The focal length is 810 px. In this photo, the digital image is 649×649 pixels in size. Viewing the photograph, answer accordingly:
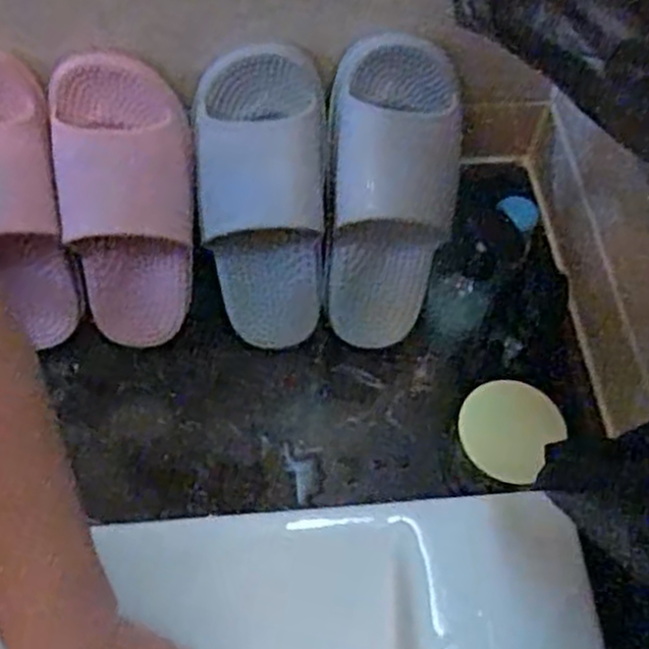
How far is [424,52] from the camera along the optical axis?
1.995ft

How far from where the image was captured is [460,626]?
536 millimetres

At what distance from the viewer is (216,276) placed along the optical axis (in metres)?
0.671

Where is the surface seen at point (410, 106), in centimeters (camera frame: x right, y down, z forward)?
(6.7, -16.9, 61.7)

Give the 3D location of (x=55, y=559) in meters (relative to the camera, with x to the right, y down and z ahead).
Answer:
(-0.137, 0.119, 0.422)

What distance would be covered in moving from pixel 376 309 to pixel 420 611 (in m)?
0.276

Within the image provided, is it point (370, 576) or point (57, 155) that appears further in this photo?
point (57, 155)

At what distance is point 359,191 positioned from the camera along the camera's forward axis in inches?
27.20

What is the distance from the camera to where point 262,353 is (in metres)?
0.733

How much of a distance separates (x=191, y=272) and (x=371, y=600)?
29.2 centimetres

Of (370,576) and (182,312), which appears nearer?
(370,576)

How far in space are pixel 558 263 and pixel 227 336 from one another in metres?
0.289

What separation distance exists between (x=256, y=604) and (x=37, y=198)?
330 millimetres

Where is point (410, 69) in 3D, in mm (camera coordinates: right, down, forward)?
(67, -199, 619)

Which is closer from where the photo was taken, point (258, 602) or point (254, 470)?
point (258, 602)

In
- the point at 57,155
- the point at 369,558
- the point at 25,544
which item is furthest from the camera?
the point at 57,155

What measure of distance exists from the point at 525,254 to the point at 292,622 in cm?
32.3

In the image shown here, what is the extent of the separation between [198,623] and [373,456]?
0.734 feet

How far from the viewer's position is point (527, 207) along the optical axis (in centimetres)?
65.1

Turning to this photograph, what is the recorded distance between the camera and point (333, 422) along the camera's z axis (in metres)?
0.728

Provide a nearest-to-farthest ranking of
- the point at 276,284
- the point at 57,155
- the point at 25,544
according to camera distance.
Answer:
the point at 25,544 → the point at 57,155 → the point at 276,284

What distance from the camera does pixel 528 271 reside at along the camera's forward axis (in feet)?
2.113

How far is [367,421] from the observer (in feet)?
2.401
